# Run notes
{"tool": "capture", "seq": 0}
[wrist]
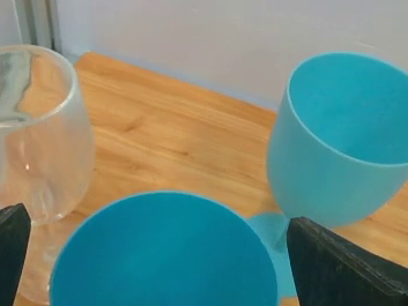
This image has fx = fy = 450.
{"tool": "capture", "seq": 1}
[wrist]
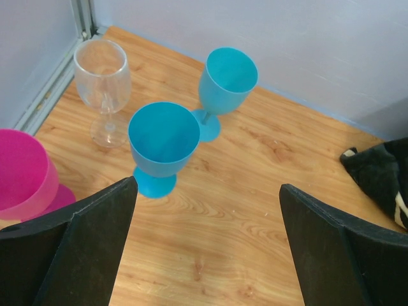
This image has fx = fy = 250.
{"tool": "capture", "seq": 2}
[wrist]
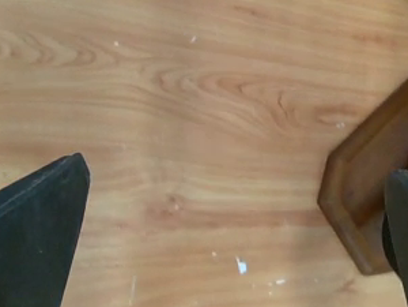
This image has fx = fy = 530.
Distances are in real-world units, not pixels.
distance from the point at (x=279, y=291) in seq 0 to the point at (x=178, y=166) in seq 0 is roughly 25.6 cm
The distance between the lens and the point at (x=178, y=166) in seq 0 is 41.4 cm.
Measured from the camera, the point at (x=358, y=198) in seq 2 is 48.8 cm away.
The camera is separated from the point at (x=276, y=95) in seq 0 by 47.0 cm.
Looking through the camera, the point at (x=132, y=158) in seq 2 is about 41.1 cm away.
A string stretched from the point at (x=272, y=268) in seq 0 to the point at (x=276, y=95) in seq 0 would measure 31.7 cm.
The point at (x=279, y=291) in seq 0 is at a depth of 16.7 cm.
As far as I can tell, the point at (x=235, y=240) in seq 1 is 43.1 cm from the camera.
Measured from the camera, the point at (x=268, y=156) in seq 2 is 46.3 cm away.
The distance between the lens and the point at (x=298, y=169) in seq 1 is 52.8 cm.
